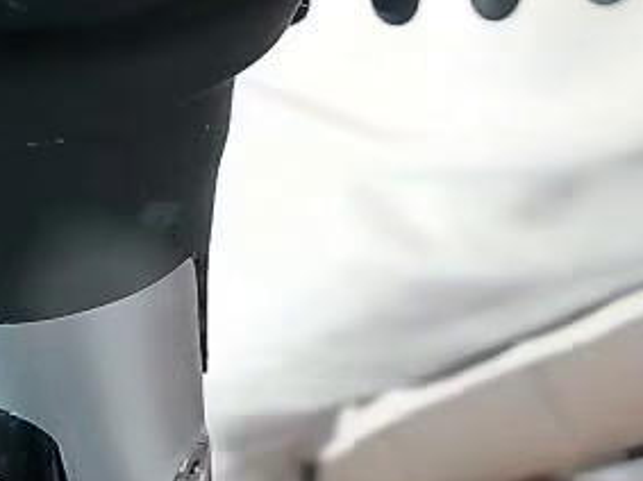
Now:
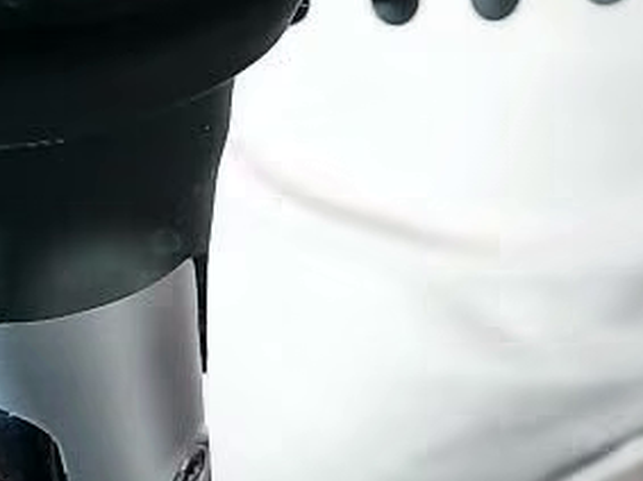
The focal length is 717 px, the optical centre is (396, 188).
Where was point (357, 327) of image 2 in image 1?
[276, 210]
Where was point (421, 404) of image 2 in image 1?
[330, 290]
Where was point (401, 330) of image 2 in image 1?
[317, 215]
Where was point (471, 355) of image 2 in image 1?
[382, 244]
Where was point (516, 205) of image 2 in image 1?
[440, 99]
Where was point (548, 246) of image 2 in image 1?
[465, 142]
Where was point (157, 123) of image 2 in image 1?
on the gripper
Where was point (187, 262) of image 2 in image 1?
on the gripper
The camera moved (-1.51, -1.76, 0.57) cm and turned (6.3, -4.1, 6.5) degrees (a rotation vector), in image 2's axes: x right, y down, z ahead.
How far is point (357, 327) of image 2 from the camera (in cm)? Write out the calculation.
Match in image 1: (276, 210)
Lens distortion: small
With the camera's turn undone = (276, 210) rotated by (-6.3, 4.1, -6.5) degrees = (335, 299)
Shift in y = 299 − 327 = -28 px
Pixels from centre = 299 − 188 = 111 px
Depth = (focal length × move down − pixels from centre × move ahead) ÷ shift = (717 × (-1.76) − 111 × 0.57) ÷ (-28) = (-1261.92 − 63.27) ÷ (-28) = -1325.19 ÷ (-28) = 47.3 cm
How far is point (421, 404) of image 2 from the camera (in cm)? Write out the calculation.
Match in image 1: (330, 290)
Lens distortion: small
With the camera's turn undone = (330, 290) rotated by (-6.3, 4.1, -6.5) degrees = (397, 375)
Shift in y = 375 − 404 = -29 px
Pixels from centre = 375 − 188 = 187 px
Depth = (focal length × move down − pixels from centre × move ahead) ÷ shift = (717 × (-1.76) − 187 × 0.57) ÷ (-29) = (-1261.92 − 106.59) ÷ (-29) = -1368.51 ÷ (-29) = 47.2 cm
